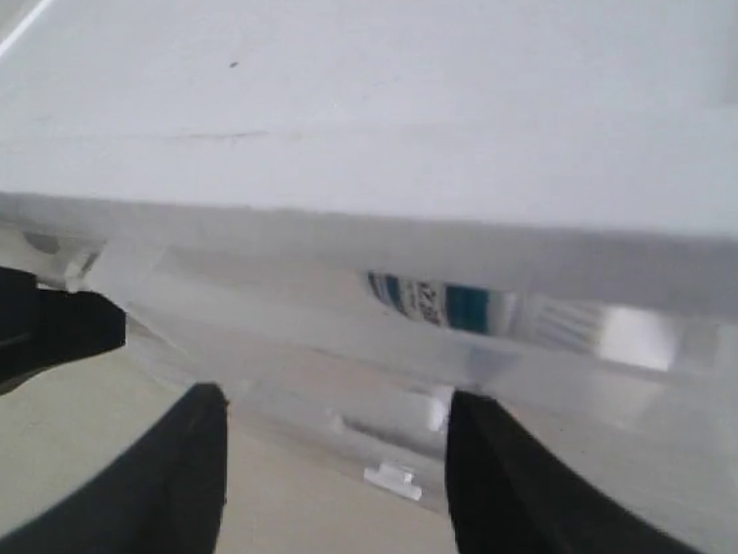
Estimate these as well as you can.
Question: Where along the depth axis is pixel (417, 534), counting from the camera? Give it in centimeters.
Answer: 33 centimeters

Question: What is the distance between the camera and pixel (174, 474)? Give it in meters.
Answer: 0.09 meters

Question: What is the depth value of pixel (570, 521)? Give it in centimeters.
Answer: 8 centimeters

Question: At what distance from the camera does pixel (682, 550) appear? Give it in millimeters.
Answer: 72 millimeters

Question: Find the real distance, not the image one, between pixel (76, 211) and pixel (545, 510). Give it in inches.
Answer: 6 inches

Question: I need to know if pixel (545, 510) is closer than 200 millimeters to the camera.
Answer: Yes

